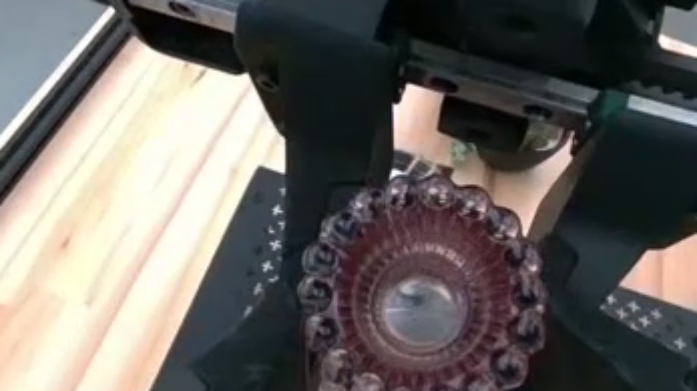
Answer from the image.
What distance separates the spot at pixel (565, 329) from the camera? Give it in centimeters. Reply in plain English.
Looking through the camera, the spot at pixel (565, 329) is about 8.6 centimeters away.
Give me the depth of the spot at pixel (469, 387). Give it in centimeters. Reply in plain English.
In camera coordinates, the spot at pixel (469, 387) has a depth of 9.6 centimeters.
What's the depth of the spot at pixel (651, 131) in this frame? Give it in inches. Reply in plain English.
Looking through the camera, the spot at pixel (651, 131) is about 4.1 inches away.
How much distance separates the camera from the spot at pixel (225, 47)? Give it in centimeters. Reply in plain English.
Seen from the camera, the spot at pixel (225, 47) lies at a depth of 16.3 centimeters.
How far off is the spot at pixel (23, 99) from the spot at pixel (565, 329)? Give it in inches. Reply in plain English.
The spot at pixel (23, 99) lies at a distance from the spot at pixel (565, 329) of about 71.4 inches.
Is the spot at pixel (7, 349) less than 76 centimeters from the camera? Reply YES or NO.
YES.
